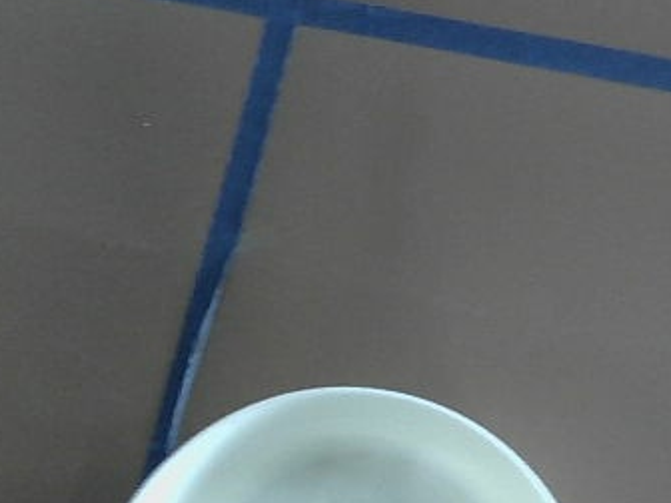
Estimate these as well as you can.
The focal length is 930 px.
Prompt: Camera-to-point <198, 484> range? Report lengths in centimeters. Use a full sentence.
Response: The distance between the lens and point <198, 484> is 25.2 centimetres.

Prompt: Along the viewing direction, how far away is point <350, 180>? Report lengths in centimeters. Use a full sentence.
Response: Point <350, 180> is at a depth of 28.2 centimetres.

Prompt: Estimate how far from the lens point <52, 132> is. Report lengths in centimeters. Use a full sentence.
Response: From the look of it, point <52, 132> is 29.7 centimetres from the camera.

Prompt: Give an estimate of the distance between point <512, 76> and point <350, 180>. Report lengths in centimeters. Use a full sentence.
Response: Point <350, 180> lies at a distance from point <512, 76> of about 5.8 centimetres.

